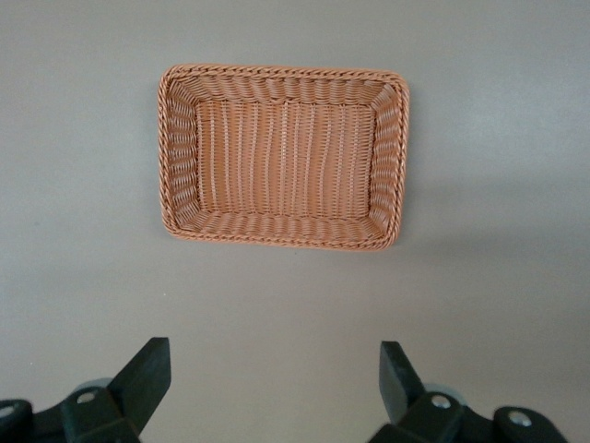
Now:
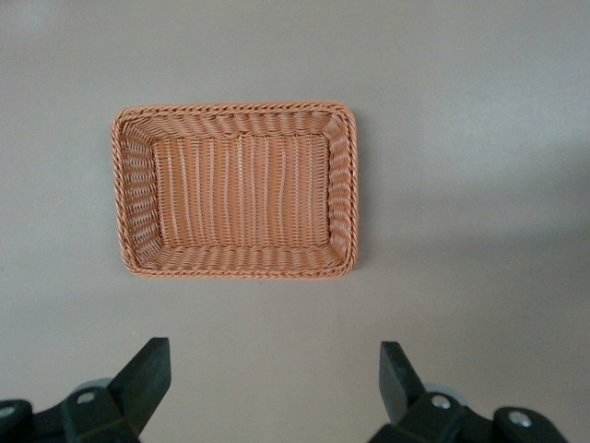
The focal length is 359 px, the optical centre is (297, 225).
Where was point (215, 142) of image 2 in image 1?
[260, 107]
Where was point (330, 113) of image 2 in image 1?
[383, 83]
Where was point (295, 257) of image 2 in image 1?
[334, 228]
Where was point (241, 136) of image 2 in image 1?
[288, 102]
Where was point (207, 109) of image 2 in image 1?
[258, 71]
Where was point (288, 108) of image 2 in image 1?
[341, 75]
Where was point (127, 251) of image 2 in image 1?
[167, 212]
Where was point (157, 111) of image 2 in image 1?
[206, 70]
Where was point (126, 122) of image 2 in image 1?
[174, 79]
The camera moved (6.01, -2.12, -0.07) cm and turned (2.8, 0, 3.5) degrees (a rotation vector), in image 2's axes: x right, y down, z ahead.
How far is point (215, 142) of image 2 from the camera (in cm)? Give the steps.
Match in image 1: (260, 107)
Lens distortion: small
Corrected for the turn = (260, 107) rotated by (-2.8, 0, -3.5) degrees = (254, 129)
Disparity in x = 254 - 215 = 39 px
Pixels from centre = 254 - 297 = -43 px
Depth = (focal length * move right - pixels from centre * move ahead) / disparity = (359 * 6.01 - (-43) * (-0.07)) / 39 = (2157.59 - 3.01) / 39 = 2154.58 / 39 = 55.2 cm
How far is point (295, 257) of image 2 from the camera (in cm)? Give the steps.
Match in image 1: (334, 228)
Lens distortion: small
Corrected for the turn = (334, 228) rotated by (-2.8, 0, -3.5) degrees = (335, 243)
Disparity in x = 335 - 295 = 40 px
Pixels from centre = 335 - 297 = 38 px
Depth = (focal length * move right - pixels from centre * move ahead) / disparity = (359 * 6.01 - 38 * (-0.07)) / 40 = (2157.59 - (-2.66)) / 40 = 2160.25 / 40 = 54.0 cm
